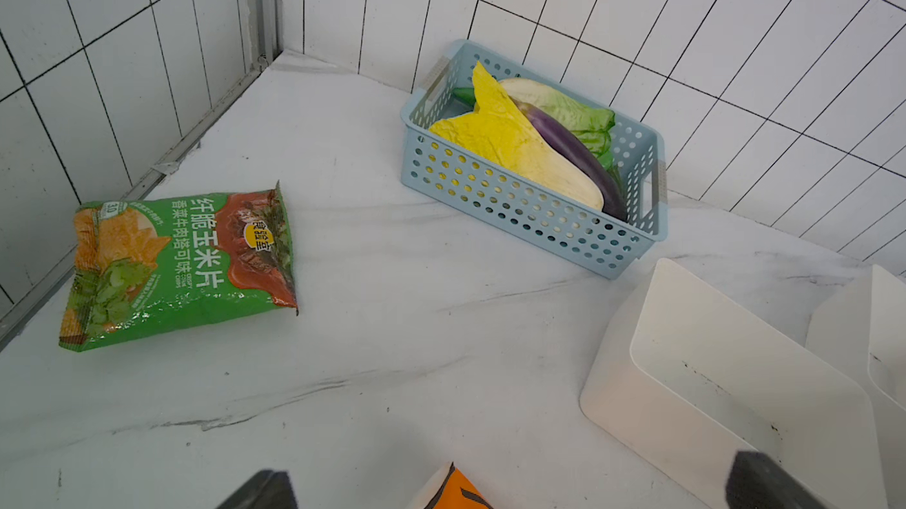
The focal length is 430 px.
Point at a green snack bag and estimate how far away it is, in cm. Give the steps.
Pixel: (186, 261)
Endpoints: (166, 199), (178, 328)
Apparent size = sqrt((178 - 166)^2 + (328 - 199)^2) = 130 px
Real size ≈ 10.1 cm
Distance from the camera = focal length * real size / apparent size = 430 * 10.1 / 130 = 33.4 cm
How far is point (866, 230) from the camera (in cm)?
70.1
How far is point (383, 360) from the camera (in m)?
0.353
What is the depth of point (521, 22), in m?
0.540
